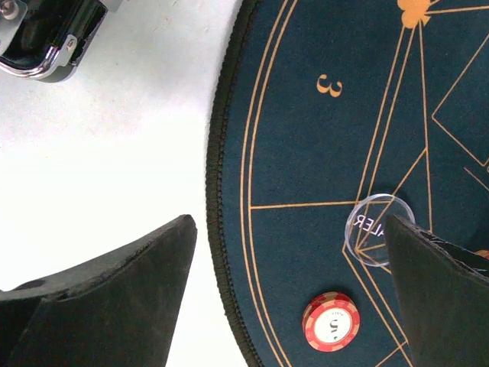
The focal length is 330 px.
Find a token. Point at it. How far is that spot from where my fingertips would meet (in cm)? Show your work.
Where the fingertips would meet: pixel (286, 223), depth ≈ 14.9 cm
Token: pixel (331, 315), depth ≈ 22.3 cm
Ahead = object depth - fingertip depth = 22.3 - 14.9 = 7.4 cm
Right of the fingertips ≈ 2.9 cm
Down from the fingertips ≈ 7.1 cm
Distance = √(ahead² + right² + down²) = √(7.4² + 2.9² + 7.1²) = 10.7 cm
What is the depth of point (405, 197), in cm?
22.7
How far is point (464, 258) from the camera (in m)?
0.09
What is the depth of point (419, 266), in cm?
10.8
